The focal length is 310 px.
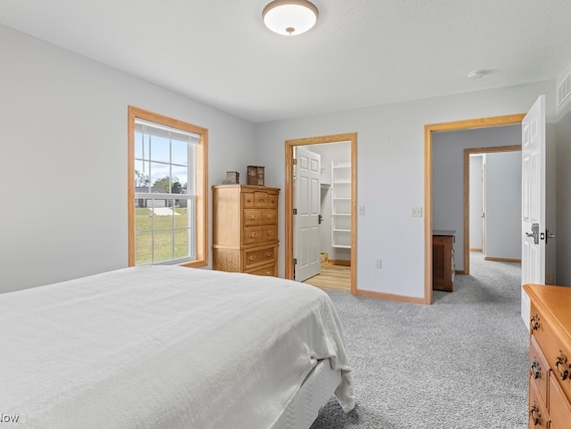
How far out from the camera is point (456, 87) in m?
3.44

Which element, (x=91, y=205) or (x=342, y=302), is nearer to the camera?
(x=91, y=205)

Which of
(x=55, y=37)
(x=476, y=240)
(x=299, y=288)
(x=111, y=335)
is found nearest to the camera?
(x=111, y=335)

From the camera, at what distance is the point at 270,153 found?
189 inches

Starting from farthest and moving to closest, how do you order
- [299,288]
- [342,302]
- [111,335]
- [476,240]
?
[476,240], [342,302], [299,288], [111,335]

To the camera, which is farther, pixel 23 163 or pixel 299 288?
pixel 23 163

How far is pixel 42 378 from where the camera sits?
2.55 feet

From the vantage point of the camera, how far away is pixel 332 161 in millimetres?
6568

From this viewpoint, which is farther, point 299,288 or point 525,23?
point 525,23

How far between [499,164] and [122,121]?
7358 millimetres

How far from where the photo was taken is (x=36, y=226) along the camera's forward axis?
235 centimetres

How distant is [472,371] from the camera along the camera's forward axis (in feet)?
7.27

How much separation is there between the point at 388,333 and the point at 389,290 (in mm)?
1161

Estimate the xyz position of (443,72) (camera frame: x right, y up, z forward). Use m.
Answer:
(1.53, 1.37, 3.04)

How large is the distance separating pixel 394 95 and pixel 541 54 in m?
1.36

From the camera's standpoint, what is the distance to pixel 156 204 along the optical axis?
3.47 metres

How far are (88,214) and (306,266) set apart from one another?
3260mm

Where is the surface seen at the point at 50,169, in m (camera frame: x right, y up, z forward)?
(-1.84, 0.35, 2.44)

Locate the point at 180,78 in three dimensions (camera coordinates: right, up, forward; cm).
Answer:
(-106, 137, 314)

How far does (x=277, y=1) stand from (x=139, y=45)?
1.24 metres

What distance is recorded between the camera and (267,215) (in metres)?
4.42

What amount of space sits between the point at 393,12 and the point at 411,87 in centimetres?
152

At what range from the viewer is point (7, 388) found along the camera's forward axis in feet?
2.41
